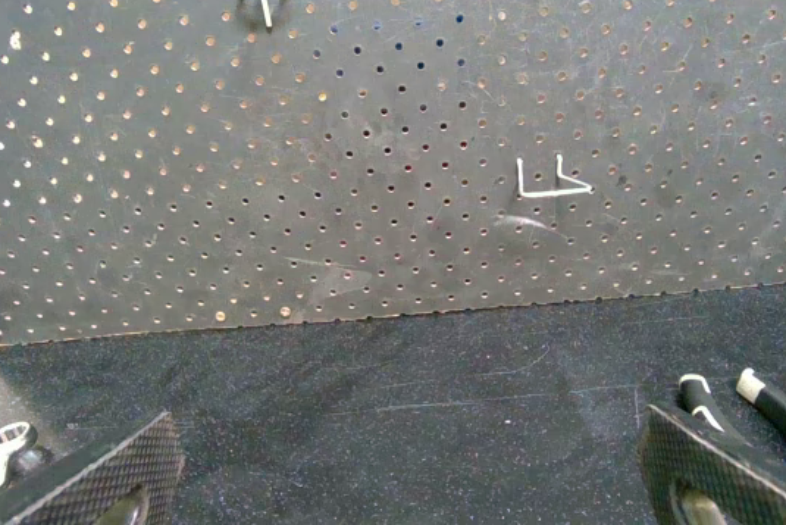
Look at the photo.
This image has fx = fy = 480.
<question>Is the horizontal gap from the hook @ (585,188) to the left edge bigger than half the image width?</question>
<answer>yes</answer>
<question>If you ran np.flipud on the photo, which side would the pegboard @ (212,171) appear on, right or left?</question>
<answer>left</answer>
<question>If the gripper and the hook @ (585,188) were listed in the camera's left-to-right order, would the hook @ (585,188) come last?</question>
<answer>yes</answer>
